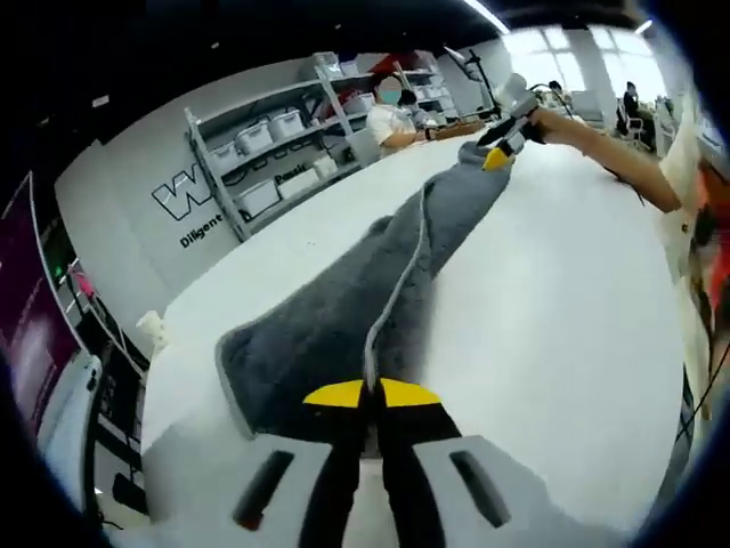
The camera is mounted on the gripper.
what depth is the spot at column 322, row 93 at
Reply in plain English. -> The depth is 2557 mm.
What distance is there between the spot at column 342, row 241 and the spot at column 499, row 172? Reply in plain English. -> Best guess: 338 mm.
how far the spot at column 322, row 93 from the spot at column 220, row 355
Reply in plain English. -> About 3485 mm.
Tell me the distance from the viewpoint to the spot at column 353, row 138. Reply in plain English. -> Looks like 1705 mm.
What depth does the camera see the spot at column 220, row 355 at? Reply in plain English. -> 223 mm or so.
